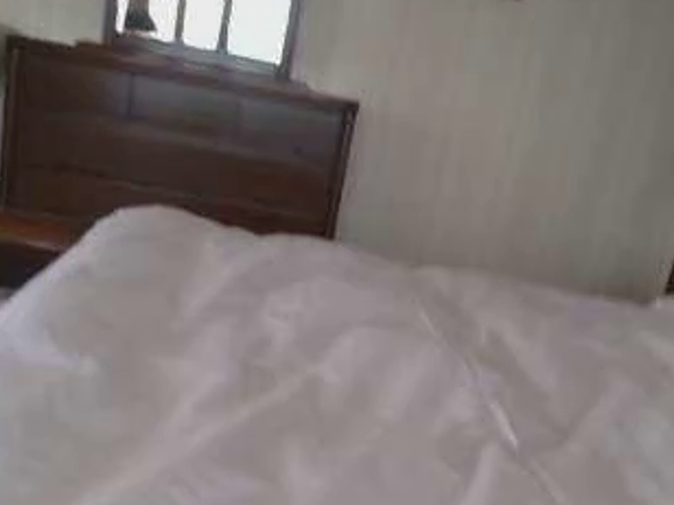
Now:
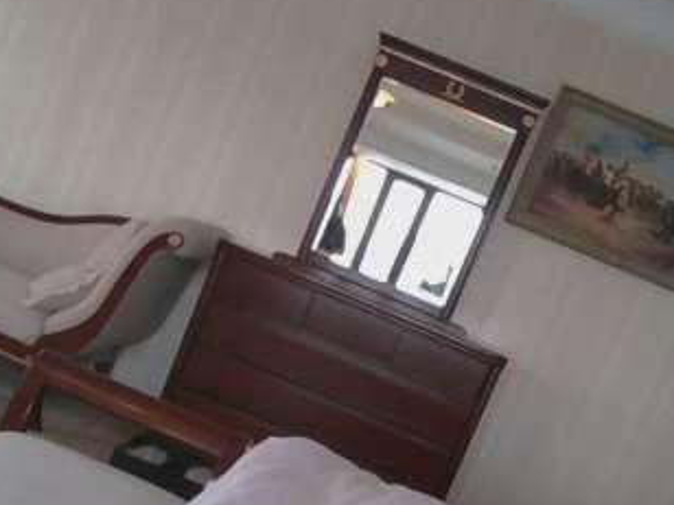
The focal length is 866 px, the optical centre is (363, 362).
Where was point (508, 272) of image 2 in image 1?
[339, 11]
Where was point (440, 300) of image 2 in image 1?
[275, 60]
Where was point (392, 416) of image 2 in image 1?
[254, 193]
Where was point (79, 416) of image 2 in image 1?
out of view
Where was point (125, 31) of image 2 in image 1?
out of view
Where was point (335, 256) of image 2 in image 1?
[149, 33]
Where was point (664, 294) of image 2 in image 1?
[504, 0]
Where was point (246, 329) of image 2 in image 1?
[68, 134]
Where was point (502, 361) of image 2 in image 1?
[353, 107]
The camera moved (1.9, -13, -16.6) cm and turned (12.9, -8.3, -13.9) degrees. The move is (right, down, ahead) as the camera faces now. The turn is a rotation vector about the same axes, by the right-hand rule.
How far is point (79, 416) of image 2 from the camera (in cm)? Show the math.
Match in image 1: out of view, so can't triangulate
Depth ~ 339.6 cm
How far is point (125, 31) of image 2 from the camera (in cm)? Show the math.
Match in image 1: out of view, so can't triangulate
Depth ~ 360.8 cm
